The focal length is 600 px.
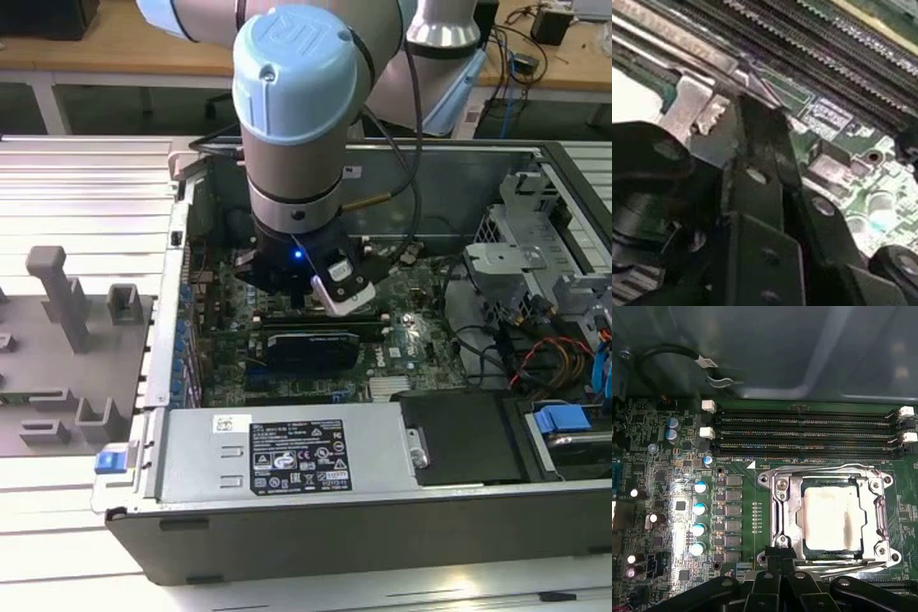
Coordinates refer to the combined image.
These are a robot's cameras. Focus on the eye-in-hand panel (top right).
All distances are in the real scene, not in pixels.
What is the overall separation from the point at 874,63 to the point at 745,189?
0.060 m

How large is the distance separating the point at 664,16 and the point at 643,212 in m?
0.068

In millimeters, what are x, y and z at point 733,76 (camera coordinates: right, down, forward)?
(-9, -21, 164)

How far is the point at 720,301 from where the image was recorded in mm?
79

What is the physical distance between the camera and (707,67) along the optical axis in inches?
6.43

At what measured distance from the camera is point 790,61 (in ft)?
0.518

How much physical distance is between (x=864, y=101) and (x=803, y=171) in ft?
0.095

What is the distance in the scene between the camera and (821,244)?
0.363 feet

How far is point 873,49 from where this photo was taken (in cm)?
15.8

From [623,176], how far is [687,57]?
0.223 ft

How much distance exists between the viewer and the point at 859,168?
7.19 inches

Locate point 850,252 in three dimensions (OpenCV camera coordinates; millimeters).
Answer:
(16, 19, 115)

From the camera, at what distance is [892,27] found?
0.470 feet

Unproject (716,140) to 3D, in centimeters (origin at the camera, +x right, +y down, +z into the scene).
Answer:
(-1.2, -0.3, 15.0)

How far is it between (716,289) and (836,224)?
0.150 feet

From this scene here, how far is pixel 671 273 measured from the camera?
0.351 feet

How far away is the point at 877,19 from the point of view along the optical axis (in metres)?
0.143
